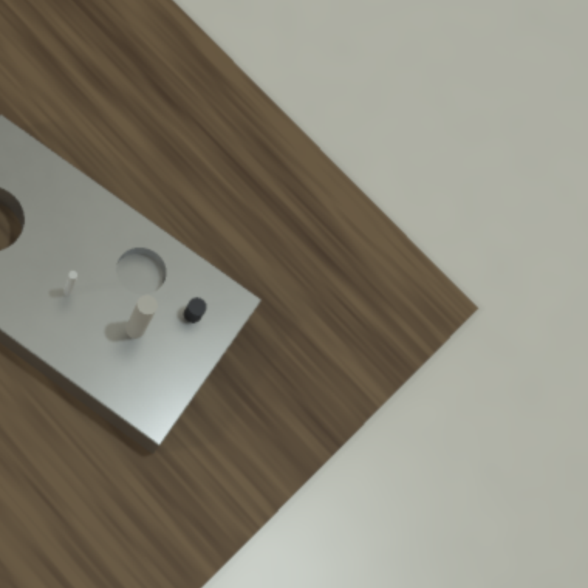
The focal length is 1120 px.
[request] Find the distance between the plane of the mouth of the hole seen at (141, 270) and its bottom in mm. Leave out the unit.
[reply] 8
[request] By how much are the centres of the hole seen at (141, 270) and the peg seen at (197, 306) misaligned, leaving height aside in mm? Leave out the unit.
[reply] 34
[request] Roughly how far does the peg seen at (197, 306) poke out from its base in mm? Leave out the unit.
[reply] 11
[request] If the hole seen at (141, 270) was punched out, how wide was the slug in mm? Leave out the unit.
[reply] 26
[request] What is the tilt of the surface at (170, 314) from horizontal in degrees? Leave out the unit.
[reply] 0
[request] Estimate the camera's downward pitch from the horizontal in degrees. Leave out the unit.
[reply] 63
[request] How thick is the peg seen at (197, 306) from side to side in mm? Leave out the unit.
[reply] 9
